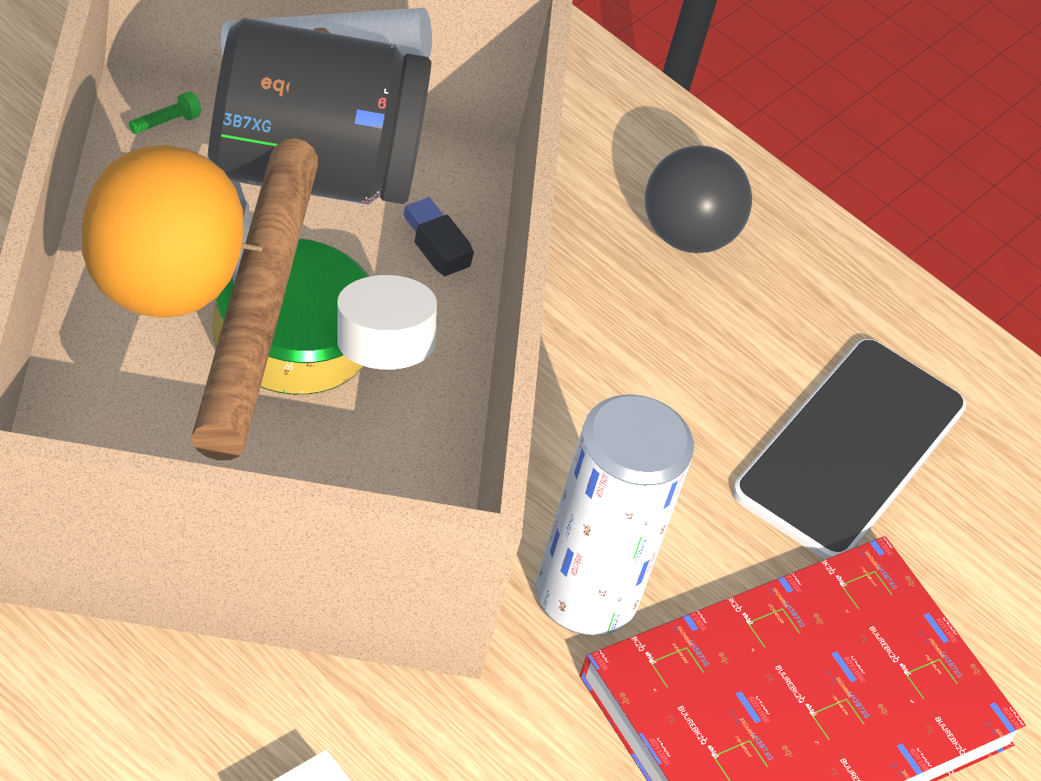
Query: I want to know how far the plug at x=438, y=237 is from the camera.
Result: 1.47 m
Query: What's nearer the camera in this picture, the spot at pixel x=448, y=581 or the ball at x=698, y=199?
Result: the spot at pixel x=448, y=581
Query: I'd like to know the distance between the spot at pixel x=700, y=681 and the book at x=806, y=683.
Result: 0.05 m
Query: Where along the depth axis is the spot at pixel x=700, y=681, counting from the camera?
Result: 1.32 m
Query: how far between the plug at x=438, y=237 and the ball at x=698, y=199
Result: 0.14 m
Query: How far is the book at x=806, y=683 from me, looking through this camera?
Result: 1.33 m
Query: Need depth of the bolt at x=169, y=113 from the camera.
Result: 1.50 m
